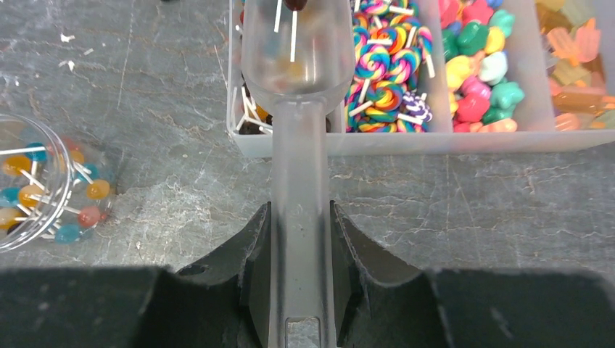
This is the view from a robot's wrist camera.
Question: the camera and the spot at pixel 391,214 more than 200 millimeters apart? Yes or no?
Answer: Yes

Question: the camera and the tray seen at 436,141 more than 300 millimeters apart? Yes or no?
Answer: No

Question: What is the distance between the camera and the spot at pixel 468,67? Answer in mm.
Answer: Approx. 220 millimeters

